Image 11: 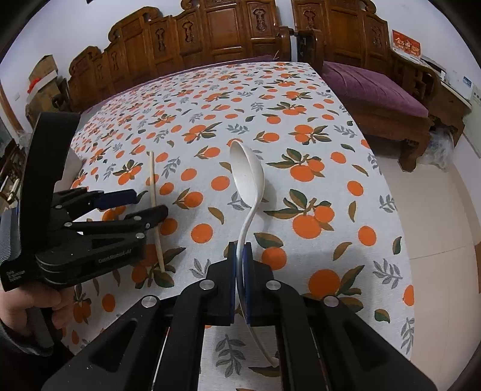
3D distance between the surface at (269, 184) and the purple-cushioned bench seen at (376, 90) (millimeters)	770
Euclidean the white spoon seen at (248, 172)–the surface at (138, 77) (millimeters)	1543
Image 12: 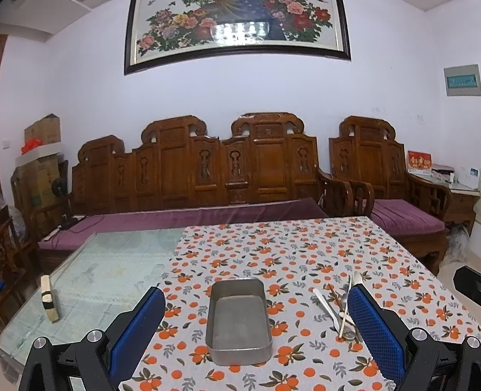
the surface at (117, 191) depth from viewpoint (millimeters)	1651
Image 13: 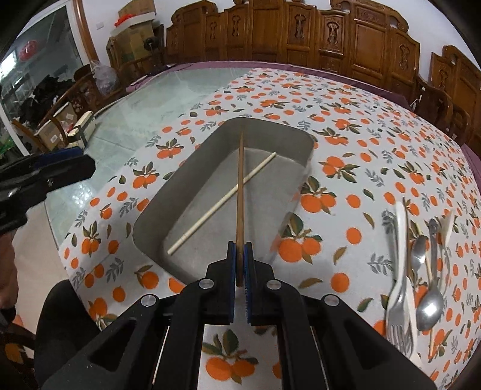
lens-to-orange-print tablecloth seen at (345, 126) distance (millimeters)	294
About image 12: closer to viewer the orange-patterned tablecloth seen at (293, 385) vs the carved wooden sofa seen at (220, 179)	orange-patterned tablecloth
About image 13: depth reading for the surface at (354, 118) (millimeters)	314
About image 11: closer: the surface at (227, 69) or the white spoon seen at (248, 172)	white spoon seen at (248, 172)
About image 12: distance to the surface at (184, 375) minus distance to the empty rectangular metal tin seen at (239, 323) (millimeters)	-127
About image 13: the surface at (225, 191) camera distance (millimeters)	229
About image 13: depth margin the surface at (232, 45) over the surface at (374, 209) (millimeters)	843
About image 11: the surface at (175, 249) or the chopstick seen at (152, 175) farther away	chopstick seen at (152, 175)
